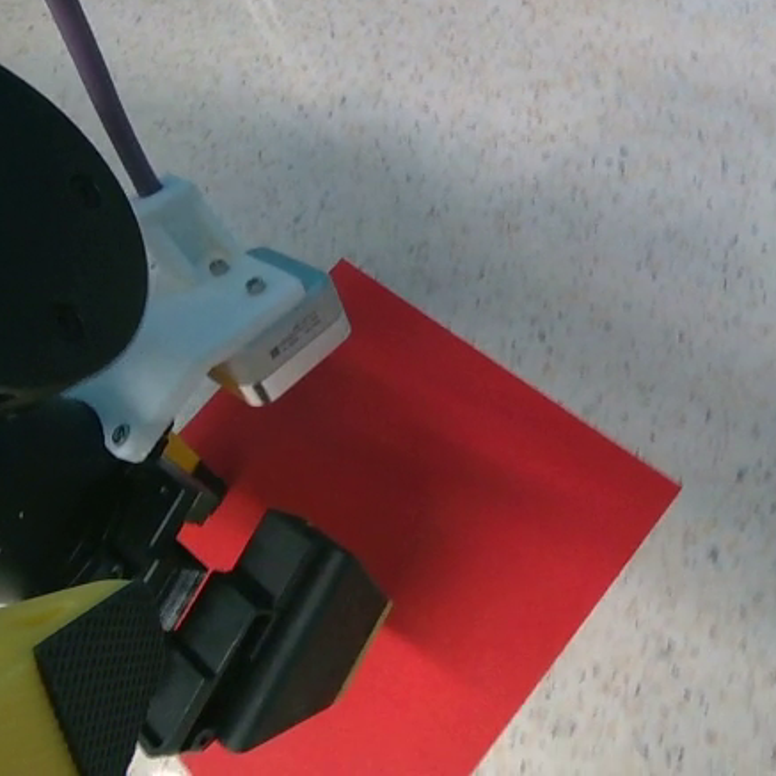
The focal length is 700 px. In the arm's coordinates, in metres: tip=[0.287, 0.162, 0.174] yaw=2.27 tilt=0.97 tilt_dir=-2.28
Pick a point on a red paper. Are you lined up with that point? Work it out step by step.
Red paper: pixel (492, 514)
Where the gripper would land if it went straight down: (604, 683)
Gap right in the picture ~ -0.039 m
Gap up in the picture ~ 0.061 m
Picture right, in the arm's axes = (cos(yaw), sin(yaw)) = (cos(2.27), sin(2.27)) = (-0.644, 0.765)
Picture up, in the arm's axes = (-sin(yaw), cos(yaw)) = (-0.765, -0.644)
Move = gap right * picture right + gap up * picture up = -0.039 * (-0.644, 0.765) + 0.061 * (-0.765, -0.644) = (-0.022, -0.069) m
Goal = tip + move = (0.287, 0.162) + (-0.022, -0.069) = (0.265, 0.093) m
Distance to move = sqrt((-0.022)**2 + (-0.069)**2) = 0.072 m
Lined up (within 0.02 m)? 0.072 >= 0.02, so no
